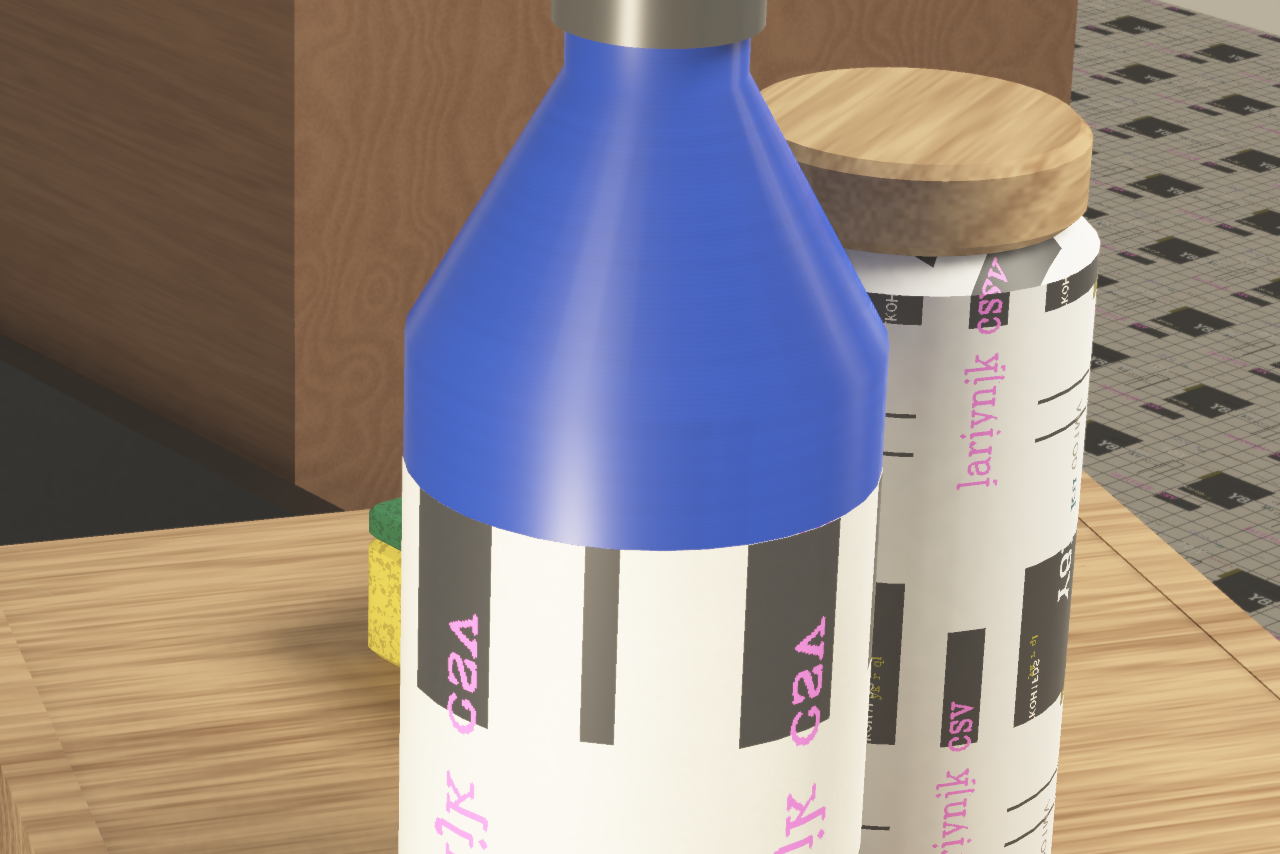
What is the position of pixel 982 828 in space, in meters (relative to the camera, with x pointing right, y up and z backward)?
(0.057, -0.067, -0.635)

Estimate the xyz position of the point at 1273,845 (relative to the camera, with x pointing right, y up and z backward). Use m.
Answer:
(0.116, -0.077, -0.701)

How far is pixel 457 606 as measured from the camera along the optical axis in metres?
0.540

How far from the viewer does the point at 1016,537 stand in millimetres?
617

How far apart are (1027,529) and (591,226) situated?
0.126m

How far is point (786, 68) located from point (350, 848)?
120.5cm

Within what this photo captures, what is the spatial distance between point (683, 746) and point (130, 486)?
1214 mm

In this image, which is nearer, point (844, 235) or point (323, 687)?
point (844, 235)

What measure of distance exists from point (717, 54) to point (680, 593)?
7.4 cm

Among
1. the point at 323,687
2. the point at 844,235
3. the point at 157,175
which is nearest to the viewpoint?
the point at 844,235

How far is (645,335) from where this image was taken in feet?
1.704

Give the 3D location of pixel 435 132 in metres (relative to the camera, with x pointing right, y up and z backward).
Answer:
(-0.092, 0.132, -1.723)

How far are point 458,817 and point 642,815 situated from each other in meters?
0.029

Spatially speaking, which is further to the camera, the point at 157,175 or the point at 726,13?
the point at 157,175

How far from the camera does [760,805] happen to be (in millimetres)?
545

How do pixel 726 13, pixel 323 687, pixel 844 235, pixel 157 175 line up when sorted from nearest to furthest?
pixel 726 13 → pixel 844 235 → pixel 323 687 → pixel 157 175

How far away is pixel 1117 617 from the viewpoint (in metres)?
0.793

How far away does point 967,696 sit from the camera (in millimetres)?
624

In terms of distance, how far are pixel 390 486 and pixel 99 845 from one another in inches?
42.76

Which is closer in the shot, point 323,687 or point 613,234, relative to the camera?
point 613,234

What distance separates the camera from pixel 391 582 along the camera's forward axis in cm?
75.1

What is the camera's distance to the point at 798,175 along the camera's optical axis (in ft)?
1.765

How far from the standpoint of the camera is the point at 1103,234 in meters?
5.356
